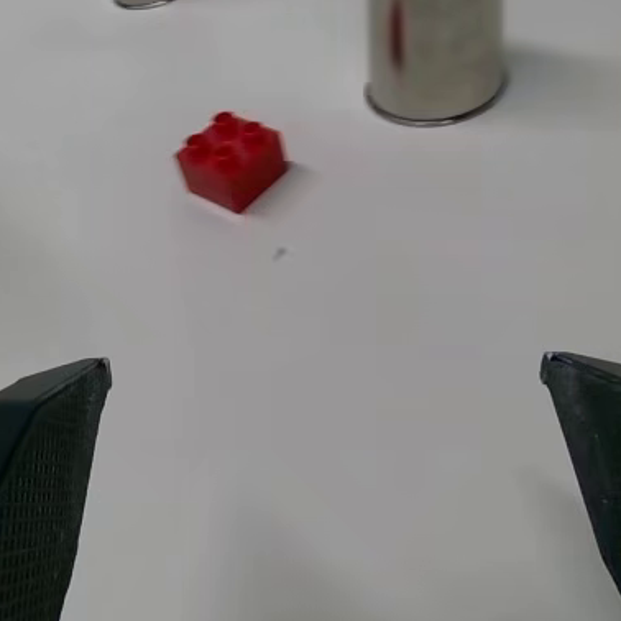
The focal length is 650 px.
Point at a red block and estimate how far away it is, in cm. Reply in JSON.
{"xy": [232, 160], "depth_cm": 24.3}
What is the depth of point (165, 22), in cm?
37.4
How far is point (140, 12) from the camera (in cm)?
38.9
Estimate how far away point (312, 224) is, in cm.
23.9
